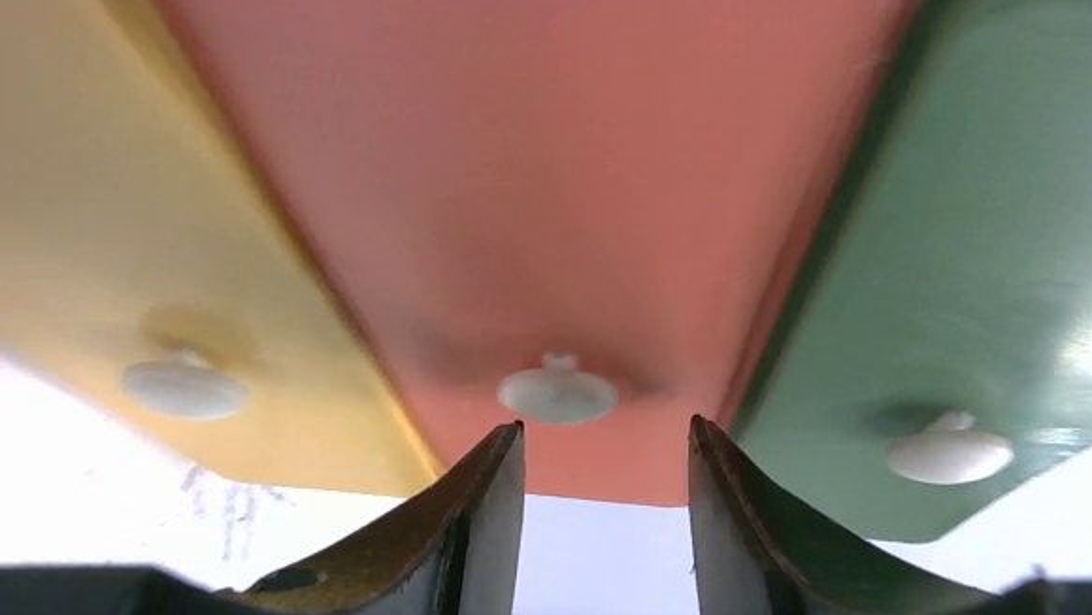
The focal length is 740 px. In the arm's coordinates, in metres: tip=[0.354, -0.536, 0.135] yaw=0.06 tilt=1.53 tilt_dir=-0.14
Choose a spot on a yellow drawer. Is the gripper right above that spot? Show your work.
Yellow drawer: pixel (131, 232)
Where the gripper would land: (604, 441)
Gap right in the picture ≈ 0.006 m (as if seen from straight overhead; perspective puts the point's pixel left of the landing spot)
Gap up in the picture ≈ 0.060 m
Picture right, in the arm's axes = (cos(yaw), sin(yaw)) = (cos(0.06), sin(0.06)) = (0.998, 0.060)
Picture up, in the arm's axes = (-sin(yaw), cos(yaw)) = (-0.060, 0.998)
Move = gap right · picture right + gap up · picture up = 0.006 · (0.998, 0.060) + 0.060 · (-0.060, 0.998) = (0.002, 0.060) m
Goal = tip + move = (0.354, -0.536) + (0.002, 0.060) = (0.356, -0.476) m
Distance to move = √(0.002² + 0.060²) = 0.060 m
Lined up (within 0.02 m)? 0.060 ≥ 0.02, so no
